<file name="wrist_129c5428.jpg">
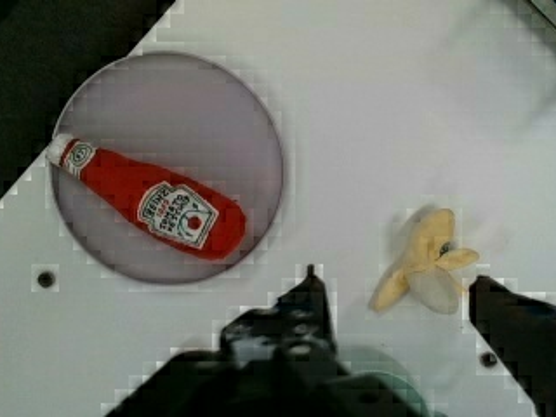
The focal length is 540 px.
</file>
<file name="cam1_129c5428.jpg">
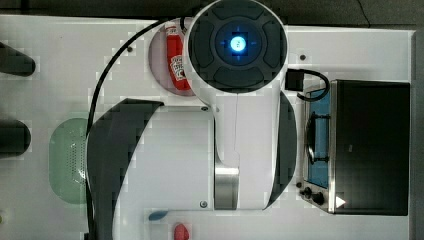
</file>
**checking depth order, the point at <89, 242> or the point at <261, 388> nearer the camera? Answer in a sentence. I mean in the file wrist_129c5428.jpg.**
That's the point at <261, 388>.

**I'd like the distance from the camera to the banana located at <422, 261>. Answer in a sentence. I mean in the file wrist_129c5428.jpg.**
Its depth is about 0.569 m.

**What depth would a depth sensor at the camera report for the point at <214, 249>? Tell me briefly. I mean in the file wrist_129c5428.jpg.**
Somewhere near 0.535 m.

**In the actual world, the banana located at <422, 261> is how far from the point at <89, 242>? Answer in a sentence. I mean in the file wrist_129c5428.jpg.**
I get 0.358 m.

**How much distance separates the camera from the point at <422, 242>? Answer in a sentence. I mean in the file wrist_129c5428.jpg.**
Its depth is about 0.570 m.

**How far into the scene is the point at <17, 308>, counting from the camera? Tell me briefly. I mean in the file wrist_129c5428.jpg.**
Estimated at 0.593 m.

